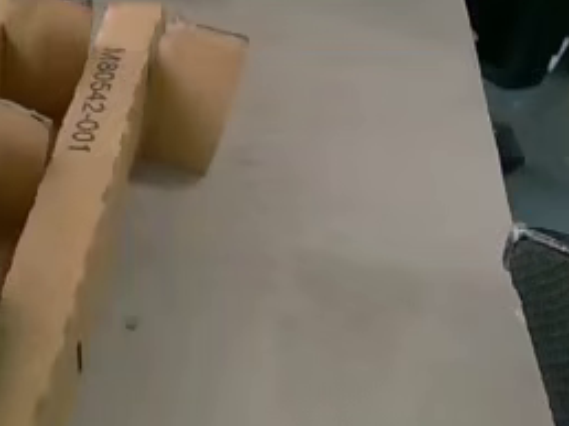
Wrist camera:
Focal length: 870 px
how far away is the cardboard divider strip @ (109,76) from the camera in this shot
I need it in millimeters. ~230 millimeters
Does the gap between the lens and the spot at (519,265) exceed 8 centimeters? yes
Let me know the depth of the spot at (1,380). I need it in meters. ~0.164 meters
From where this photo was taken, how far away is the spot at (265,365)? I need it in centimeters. ~22.0 centimeters
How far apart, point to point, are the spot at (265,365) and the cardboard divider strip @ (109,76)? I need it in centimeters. ~8.6 centimeters
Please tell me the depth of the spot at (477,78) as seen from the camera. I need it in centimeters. ~32.6 centimeters
